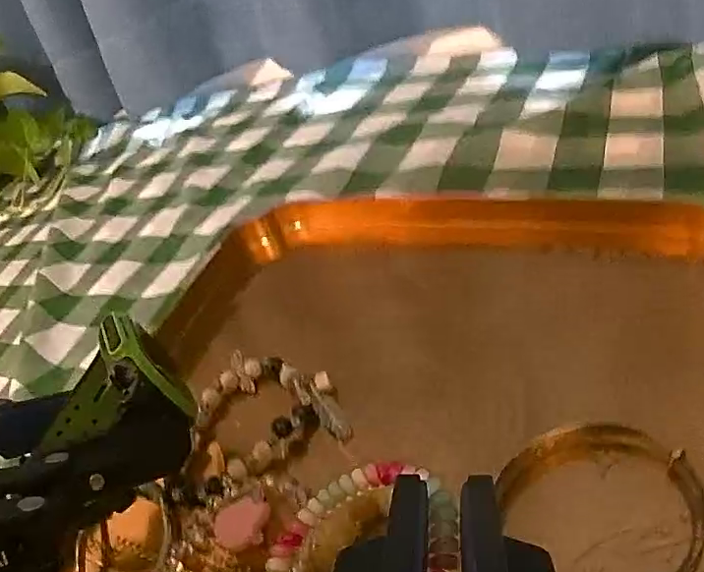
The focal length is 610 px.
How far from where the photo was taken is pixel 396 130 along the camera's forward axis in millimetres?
390

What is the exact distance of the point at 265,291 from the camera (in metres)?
0.300

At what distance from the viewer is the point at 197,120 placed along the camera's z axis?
0.579m

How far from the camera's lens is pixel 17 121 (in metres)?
0.592

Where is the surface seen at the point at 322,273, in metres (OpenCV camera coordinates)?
(-0.015, -0.006, 0.296)

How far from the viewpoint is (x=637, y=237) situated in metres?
0.236

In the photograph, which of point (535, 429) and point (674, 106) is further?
point (674, 106)

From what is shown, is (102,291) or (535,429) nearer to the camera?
(535,429)

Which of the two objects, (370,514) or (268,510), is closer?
(370,514)

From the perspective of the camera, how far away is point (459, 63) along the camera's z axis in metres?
0.477

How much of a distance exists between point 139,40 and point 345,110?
0.245 metres

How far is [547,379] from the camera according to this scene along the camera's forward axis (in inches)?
7.89

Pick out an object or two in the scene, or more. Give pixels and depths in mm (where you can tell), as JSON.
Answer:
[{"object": "watch", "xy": [123, 379], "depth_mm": 179}, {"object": "gold bangle", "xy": [605, 448]}, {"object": "tray", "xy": [497, 217], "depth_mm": 269}]

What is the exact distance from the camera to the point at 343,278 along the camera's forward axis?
0.287 metres

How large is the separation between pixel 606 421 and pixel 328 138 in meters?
0.310

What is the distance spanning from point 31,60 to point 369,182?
0.517 metres

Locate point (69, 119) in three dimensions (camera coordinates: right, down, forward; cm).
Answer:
(-32.7, -19.3, 62.2)

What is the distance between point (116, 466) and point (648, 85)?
0.355m
